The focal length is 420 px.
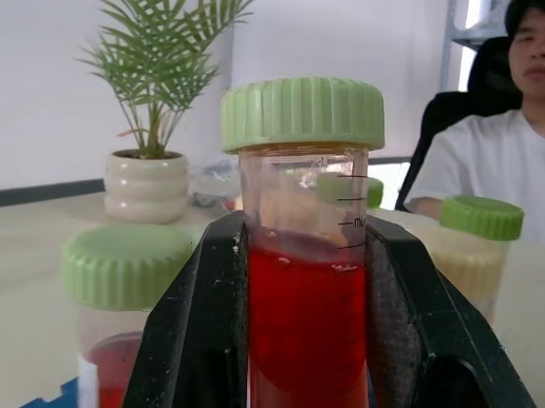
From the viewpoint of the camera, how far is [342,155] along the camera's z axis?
7.8cm

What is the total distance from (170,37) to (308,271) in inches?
15.93

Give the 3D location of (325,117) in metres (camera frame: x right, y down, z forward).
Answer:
(0.009, -0.015, 0.073)

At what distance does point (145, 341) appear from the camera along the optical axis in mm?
61

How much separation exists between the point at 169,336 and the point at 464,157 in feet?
3.05

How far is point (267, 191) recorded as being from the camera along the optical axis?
3.19 inches

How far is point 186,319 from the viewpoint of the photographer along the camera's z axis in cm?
6.1

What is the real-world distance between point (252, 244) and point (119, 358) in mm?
57

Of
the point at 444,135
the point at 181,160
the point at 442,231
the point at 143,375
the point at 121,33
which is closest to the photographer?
the point at 143,375

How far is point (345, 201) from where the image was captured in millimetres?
80

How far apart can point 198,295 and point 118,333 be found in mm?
57

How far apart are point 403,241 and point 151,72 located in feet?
1.37

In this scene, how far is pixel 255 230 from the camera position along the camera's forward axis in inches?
3.36

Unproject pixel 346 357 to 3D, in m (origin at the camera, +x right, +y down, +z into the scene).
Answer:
(0.015, 0.030, 0.083)

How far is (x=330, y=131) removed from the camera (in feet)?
0.24

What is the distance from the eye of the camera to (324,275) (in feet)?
0.26

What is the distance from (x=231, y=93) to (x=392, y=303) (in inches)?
1.89

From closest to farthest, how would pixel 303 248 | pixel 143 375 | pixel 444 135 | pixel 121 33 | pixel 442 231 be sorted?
pixel 143 375 → pixel 303 248 → pixel 442 231 → pixel 121 33 → pixel 444 135

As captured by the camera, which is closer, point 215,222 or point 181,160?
point 215,222

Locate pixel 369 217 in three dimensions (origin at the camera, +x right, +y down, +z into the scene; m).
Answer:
(0.022, 0.003, 0.096)

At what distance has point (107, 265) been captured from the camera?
10.0cm

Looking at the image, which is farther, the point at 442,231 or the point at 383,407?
the point at 442,231

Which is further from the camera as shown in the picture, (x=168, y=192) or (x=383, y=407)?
(x=168, y=192)
